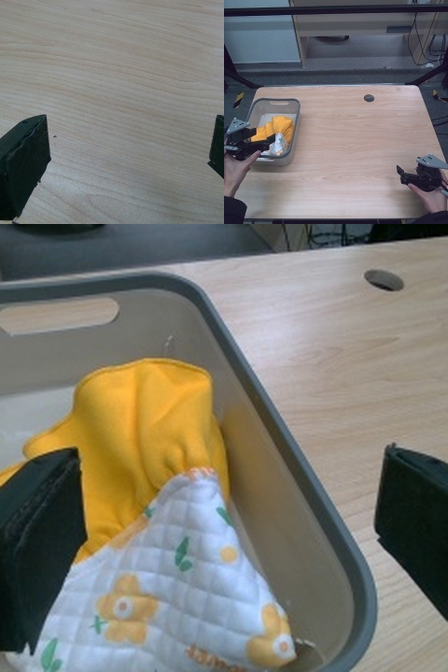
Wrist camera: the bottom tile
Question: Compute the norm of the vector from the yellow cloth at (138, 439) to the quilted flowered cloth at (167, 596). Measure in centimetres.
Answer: 7.4 centimetres

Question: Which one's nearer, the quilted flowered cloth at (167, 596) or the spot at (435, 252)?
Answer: The quilted flowered cloth at (167, 596)

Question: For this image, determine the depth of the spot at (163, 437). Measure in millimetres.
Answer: 192 millimetres

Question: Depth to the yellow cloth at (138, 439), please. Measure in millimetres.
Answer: 196 millimetres

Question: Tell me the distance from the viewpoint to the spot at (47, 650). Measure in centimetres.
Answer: 18.0 centimetres

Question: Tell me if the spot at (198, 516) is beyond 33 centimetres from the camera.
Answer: Nope

